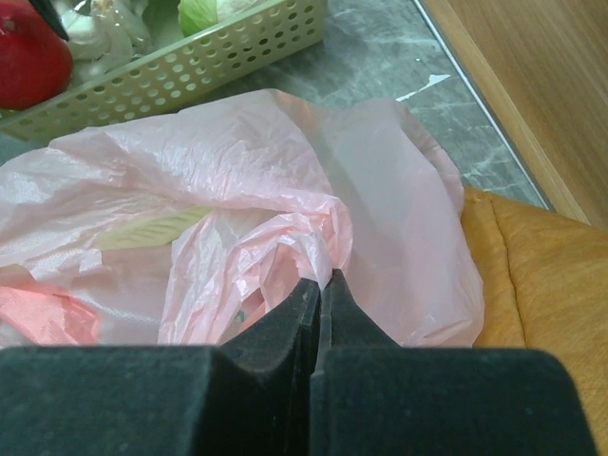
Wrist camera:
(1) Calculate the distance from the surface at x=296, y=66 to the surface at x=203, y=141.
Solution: around 22.1 cm
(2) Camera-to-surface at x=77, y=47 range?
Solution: around 35.0 cm
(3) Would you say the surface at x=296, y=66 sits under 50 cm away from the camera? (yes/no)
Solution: yes
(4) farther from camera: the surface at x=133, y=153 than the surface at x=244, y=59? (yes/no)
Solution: no
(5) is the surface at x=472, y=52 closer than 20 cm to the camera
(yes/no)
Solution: no
